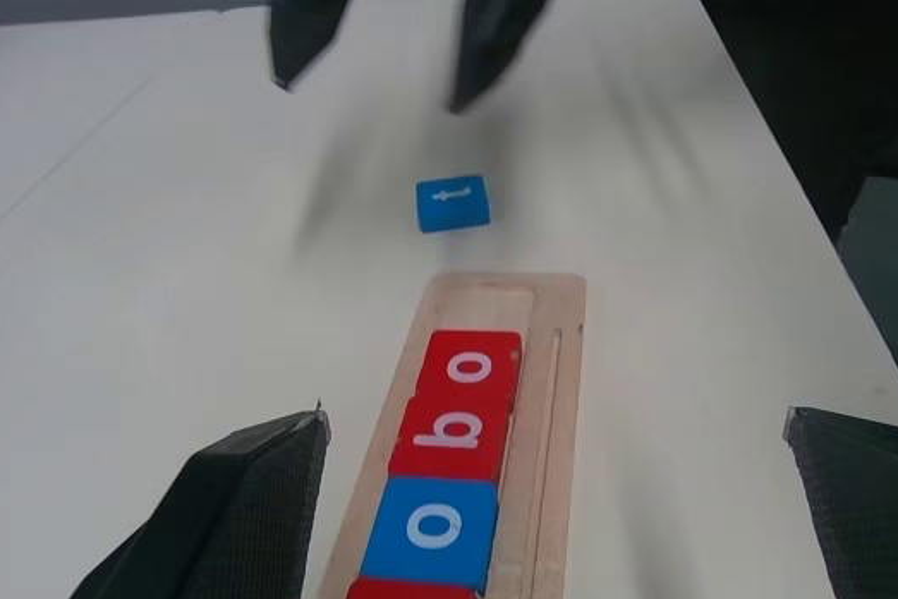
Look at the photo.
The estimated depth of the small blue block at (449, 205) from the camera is 288 mm.
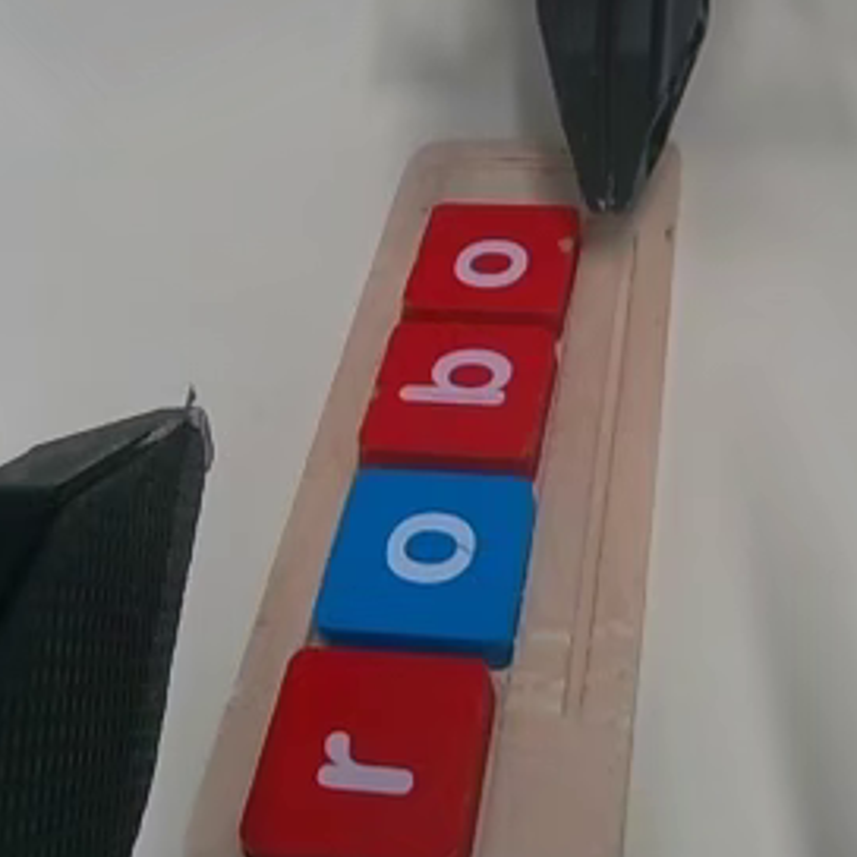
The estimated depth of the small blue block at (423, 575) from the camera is 189 mm.
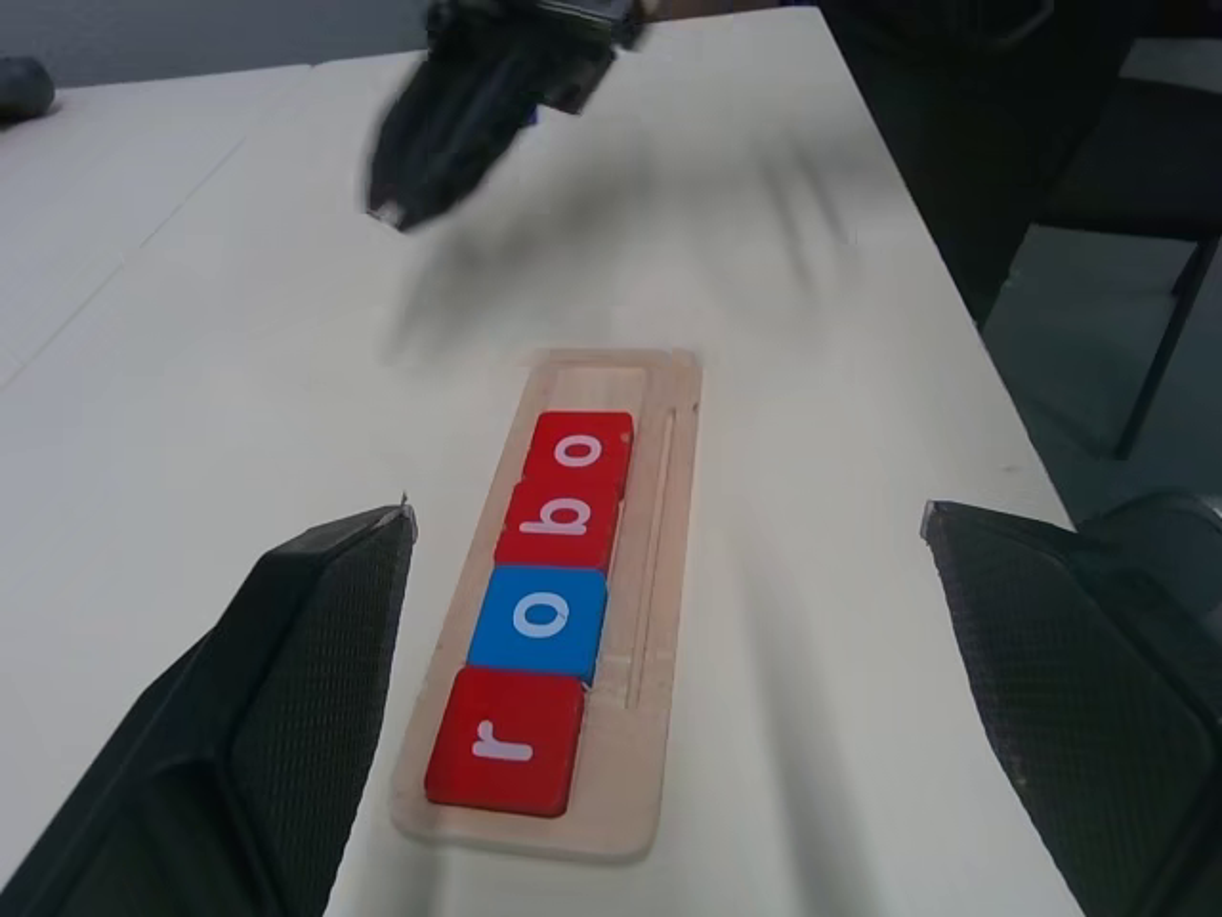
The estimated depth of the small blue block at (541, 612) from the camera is 187 mm.
